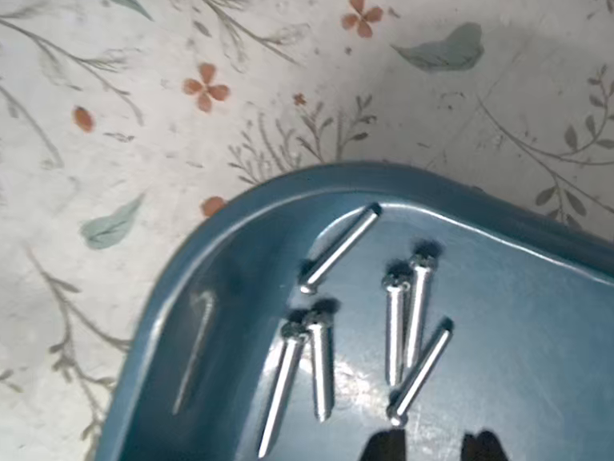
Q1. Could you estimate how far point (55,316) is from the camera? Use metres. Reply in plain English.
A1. Along the camera's viewing axis, point (55,316) is 0.21m out.

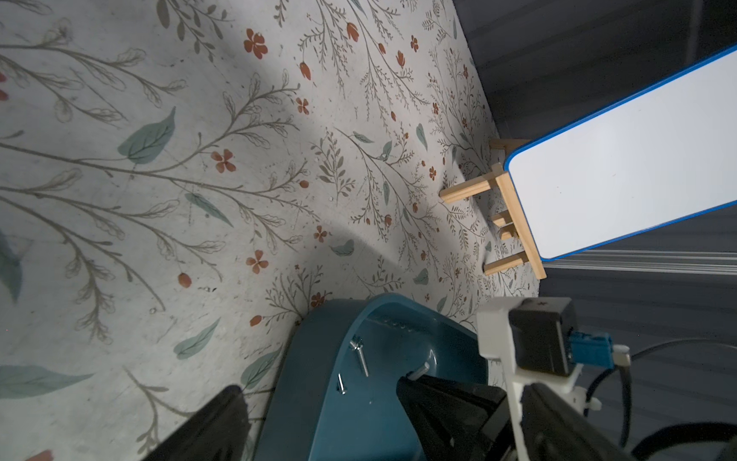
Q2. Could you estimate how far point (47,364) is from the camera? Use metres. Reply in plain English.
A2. Along the camera's viewing axis, point (47,364) is 0.13m out.

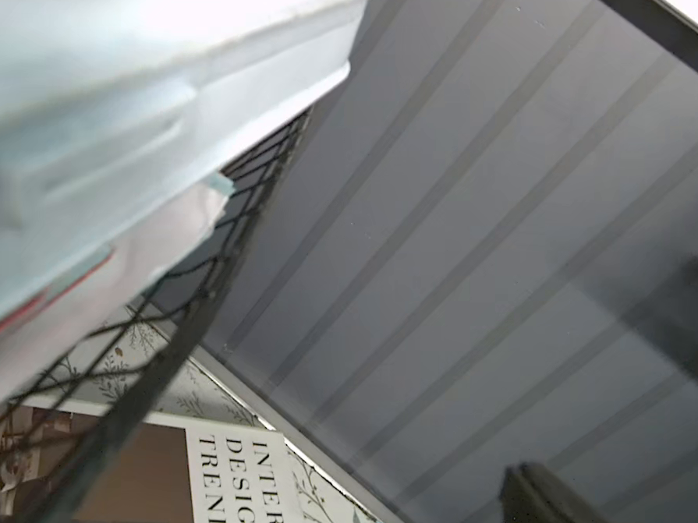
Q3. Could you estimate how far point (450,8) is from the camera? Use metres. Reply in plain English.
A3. Along the camera's viewing axis, point (450,8) is 0.39m out.

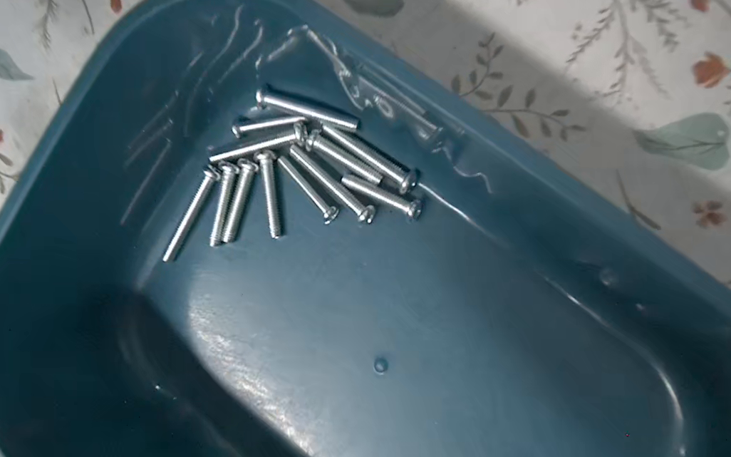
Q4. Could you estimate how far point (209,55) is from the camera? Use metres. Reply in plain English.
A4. Along the camera's viewing axis, point (209,55) is 0.17m out.

